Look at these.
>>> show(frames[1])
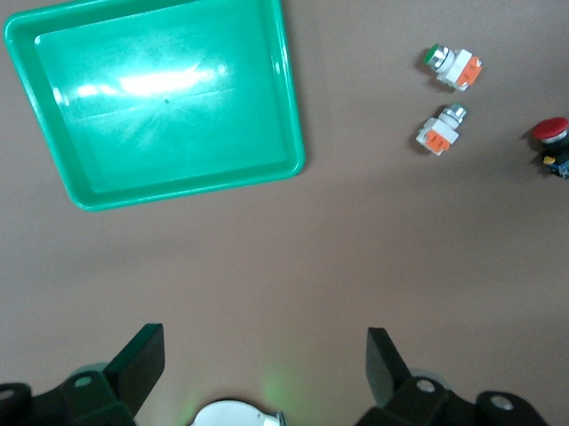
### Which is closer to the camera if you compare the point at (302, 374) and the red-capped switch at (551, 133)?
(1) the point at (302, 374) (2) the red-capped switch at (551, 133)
2

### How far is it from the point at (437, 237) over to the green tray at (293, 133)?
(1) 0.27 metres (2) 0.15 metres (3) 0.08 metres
1

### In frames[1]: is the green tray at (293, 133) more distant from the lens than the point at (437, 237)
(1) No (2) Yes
1

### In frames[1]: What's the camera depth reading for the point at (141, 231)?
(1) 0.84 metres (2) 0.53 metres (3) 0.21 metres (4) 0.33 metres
2

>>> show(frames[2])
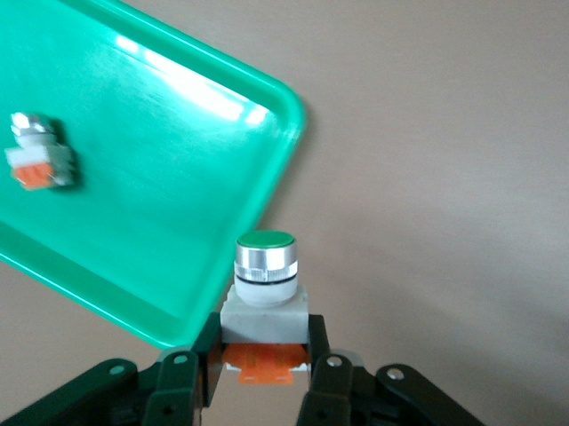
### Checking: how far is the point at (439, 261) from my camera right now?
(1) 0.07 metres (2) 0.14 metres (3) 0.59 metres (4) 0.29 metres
4

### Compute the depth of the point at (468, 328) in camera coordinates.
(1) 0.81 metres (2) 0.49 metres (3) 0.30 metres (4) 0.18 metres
3

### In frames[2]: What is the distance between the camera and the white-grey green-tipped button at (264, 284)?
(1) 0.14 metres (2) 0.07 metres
1

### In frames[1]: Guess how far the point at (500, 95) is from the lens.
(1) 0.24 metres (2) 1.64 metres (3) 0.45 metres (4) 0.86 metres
3

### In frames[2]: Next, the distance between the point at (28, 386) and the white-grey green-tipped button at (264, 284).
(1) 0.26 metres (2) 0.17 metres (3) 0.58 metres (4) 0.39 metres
4

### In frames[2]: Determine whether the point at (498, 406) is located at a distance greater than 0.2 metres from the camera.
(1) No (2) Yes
2

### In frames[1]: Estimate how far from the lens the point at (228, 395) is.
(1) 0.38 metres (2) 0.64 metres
2

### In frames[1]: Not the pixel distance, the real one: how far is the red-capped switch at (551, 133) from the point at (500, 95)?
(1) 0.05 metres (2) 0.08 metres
2

